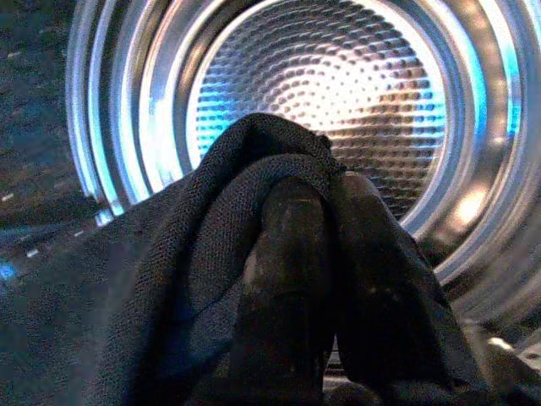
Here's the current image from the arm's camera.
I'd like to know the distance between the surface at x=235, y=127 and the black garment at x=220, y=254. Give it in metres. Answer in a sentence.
It's about 0.035 meters.
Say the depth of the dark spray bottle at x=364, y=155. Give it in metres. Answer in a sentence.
I can't spot any dark spray bottle.
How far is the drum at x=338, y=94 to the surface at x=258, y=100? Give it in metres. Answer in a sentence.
That's roughly 0.104 meters.
